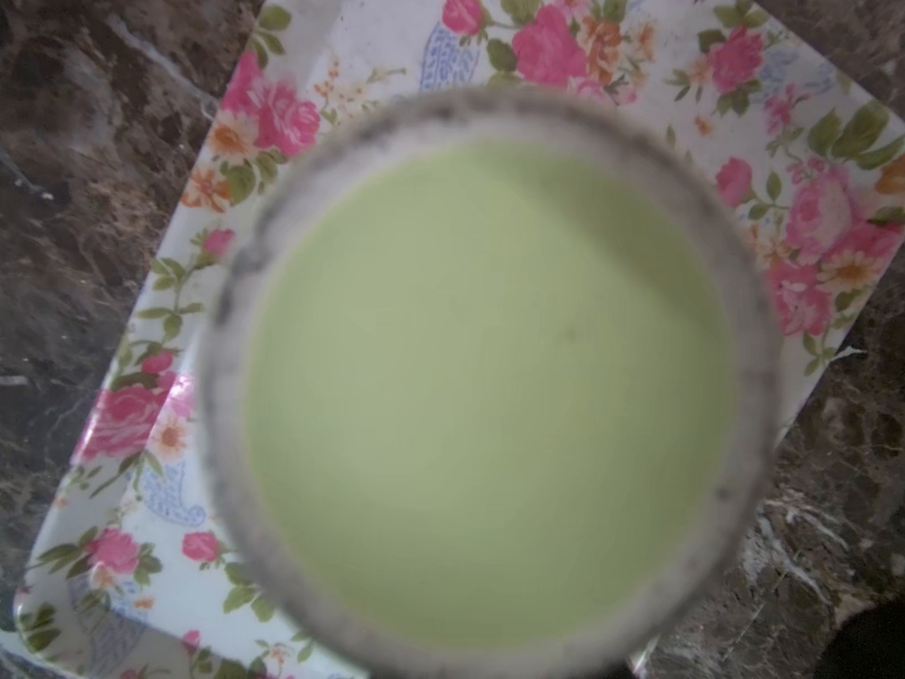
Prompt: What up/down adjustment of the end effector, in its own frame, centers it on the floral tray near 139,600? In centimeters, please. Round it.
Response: Shift 6 cm down.

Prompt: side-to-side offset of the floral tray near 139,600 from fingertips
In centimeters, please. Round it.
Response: My estimate is 14 cm left.

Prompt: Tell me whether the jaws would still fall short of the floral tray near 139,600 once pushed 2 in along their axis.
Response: no

